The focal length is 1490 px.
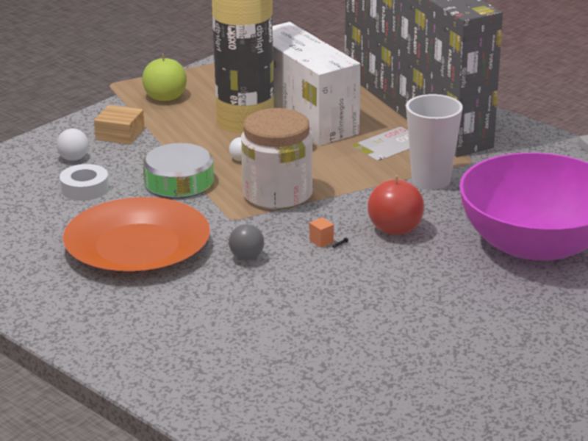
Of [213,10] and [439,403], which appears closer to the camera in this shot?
[439,403]

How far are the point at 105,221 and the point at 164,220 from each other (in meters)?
0.067

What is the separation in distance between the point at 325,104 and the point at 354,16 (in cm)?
20.5

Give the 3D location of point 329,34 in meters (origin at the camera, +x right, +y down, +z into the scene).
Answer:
(0.111, -0.575, 4.604)

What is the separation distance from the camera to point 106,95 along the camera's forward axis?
4232mm

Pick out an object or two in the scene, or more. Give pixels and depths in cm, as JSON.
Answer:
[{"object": "box", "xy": [431, 57], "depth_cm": 185.8}]

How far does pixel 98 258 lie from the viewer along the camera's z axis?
164.1 centimetres

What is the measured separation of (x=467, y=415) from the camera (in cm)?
140.0

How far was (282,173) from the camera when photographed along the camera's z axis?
5.634ft

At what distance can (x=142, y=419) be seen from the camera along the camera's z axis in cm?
140.1

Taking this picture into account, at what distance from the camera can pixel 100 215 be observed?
171.2cm

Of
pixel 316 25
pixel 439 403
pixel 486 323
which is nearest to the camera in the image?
pixel 439 403

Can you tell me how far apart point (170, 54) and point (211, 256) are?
9.475ft

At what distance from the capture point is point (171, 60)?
199.6 centimetres

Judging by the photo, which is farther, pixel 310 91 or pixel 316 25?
pixel 316 25

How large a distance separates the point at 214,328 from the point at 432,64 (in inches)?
20.29

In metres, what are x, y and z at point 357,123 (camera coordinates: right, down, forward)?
(0.082, -0.125, 1.909)

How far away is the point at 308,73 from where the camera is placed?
1863 millimetres
